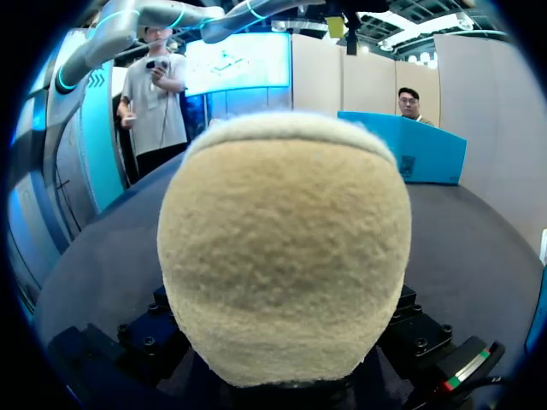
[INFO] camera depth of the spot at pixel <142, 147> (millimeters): 756
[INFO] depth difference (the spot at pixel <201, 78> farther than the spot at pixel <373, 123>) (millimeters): 918
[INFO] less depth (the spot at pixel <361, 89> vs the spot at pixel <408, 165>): spot at pixel <408, 165>
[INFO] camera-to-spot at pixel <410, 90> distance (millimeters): 971
